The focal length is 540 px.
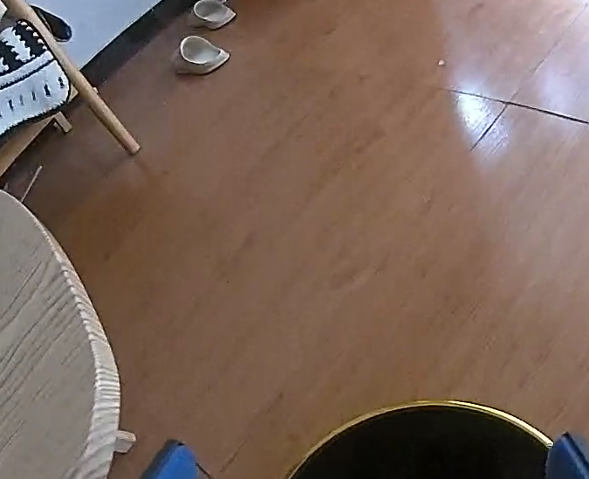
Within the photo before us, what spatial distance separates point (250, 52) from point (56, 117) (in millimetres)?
817

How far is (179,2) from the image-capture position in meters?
2.07

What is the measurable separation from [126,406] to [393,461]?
0.58 metres

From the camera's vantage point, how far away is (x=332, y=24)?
4.594 feet

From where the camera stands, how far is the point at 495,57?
102.2 cm

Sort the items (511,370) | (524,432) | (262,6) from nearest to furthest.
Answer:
(524,432), (511,370), (262,6)

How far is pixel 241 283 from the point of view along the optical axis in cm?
91.0

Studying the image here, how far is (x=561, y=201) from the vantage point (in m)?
0.73

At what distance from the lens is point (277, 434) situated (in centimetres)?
69.9

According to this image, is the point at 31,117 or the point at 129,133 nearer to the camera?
the point at 31,117

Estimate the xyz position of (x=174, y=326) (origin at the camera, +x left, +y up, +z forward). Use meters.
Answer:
(0.214, -0.148, 0.919)

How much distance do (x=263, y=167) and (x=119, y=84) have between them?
1050 mm

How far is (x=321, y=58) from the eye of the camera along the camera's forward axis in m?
1.30

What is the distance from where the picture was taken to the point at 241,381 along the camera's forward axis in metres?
0.78

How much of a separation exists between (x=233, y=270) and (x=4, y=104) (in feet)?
2.23

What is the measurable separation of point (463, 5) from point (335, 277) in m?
0.83

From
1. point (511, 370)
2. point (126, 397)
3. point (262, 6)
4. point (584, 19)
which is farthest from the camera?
point (262, 6)

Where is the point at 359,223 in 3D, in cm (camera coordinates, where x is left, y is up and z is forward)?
(-10.5, 2.6, 87.6)

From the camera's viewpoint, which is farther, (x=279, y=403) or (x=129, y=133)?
(x=129, y=133)

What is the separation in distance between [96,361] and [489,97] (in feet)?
2.92

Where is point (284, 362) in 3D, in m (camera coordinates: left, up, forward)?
(0.016, -0.178, 0.768)

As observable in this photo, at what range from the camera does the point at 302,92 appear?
122.3cm

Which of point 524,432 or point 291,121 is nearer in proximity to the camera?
point 524,432
